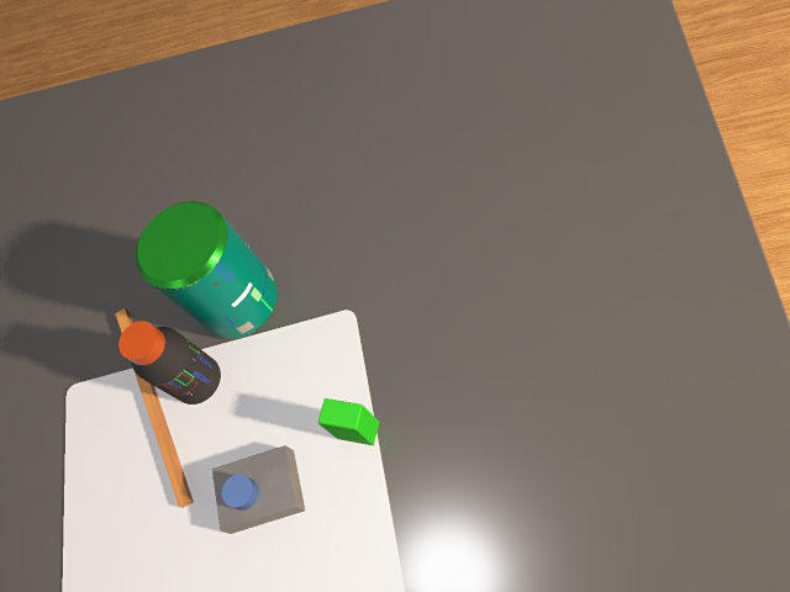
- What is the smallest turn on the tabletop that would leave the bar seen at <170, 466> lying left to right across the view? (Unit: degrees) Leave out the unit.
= 64
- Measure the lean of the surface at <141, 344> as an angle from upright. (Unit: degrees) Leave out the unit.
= 90
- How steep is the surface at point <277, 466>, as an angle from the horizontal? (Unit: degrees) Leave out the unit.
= 0
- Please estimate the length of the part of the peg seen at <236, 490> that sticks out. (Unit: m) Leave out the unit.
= 0.013
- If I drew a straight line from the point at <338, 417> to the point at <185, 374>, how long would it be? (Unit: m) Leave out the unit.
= 0.131
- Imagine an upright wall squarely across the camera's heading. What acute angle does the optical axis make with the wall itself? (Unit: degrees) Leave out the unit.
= 28
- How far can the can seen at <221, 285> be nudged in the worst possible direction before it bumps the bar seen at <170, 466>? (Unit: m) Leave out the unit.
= 0.059
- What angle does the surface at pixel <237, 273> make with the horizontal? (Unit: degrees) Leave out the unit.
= 90
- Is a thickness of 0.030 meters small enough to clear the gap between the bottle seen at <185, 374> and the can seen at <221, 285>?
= no
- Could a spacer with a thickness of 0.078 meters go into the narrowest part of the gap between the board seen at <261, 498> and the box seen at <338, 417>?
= no
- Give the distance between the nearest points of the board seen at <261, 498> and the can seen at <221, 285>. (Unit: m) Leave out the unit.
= 0.108
